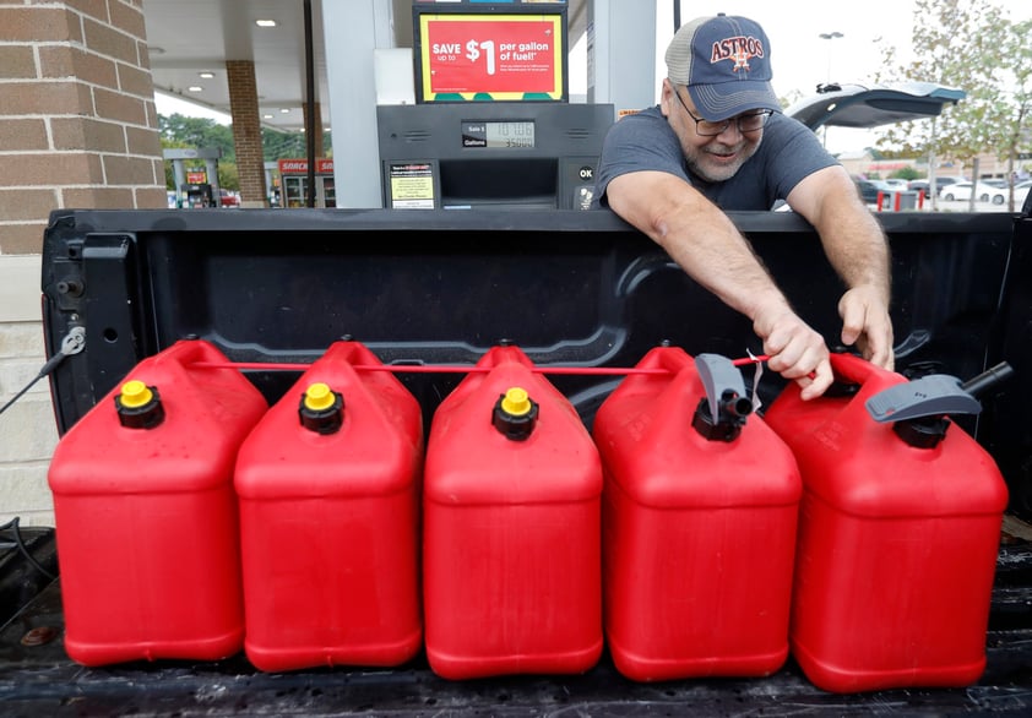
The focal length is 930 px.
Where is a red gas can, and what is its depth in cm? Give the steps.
Position in the image: (891, 533)
Edges: (879, 369), (901, 685)
Span in pixels = sqrt((901 - 879)^2 + (685 - 369)^2) = 317 px
True span: about 37.4 cm
Distance = focal length * true span / span in pixels = 930 * 37.4 / 317 = 109.7 cm
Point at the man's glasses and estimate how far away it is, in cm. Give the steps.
Position in the image: (723, 125)
Edges: (688, 115), (766, 123)
Span in pixels = sqrt((766 - 688)^2 + (123 - 115)^2) = 78 px
True span: about 13.3 cm
Distance = focal length * true span / span in pixels = 930 * 13.3 / 78 = 158.6 cm
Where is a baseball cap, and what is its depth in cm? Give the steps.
Position in the image: (723, 65)
Edges: (678, 30), (780, 110)
Span in pixels = sqrt((780 - 678)^2 + (110 - 30)^2) = 130 px
True span: about 21.2 cm
Distance = focal length * true span / span in pixels = 930 * 21.2 / 130 = 151.7 cm
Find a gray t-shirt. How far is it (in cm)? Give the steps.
Position in the image: (732, 194)
Edges: (602, 154), (832, 164)
Span in pixels = sqrt((832 - 602)^2 + (164 - 154)^2) = 230 px
True span: about 39.9 cm
Distance = focal length * true span / span in pixels = 930 * 39.9 / 230 = 161.3 cm
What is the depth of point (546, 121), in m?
2.05
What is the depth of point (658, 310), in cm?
142.8
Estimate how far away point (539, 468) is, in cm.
107.7
